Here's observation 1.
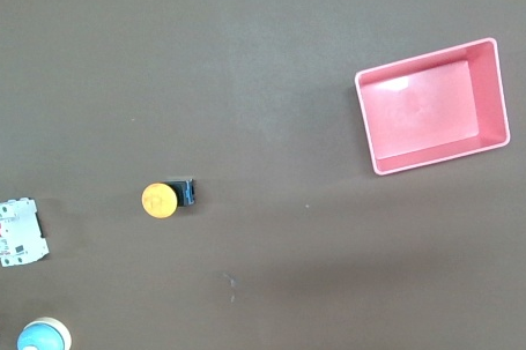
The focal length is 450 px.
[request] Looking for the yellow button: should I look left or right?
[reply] left
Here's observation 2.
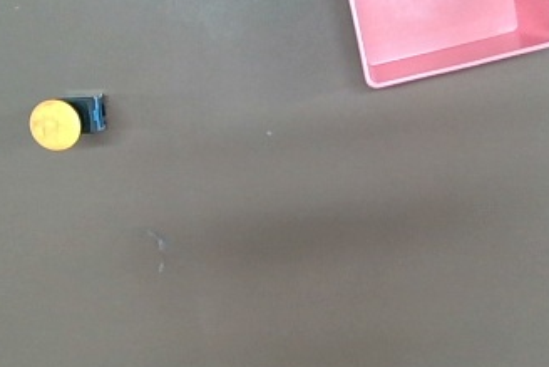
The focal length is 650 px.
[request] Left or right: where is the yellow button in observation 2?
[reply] left
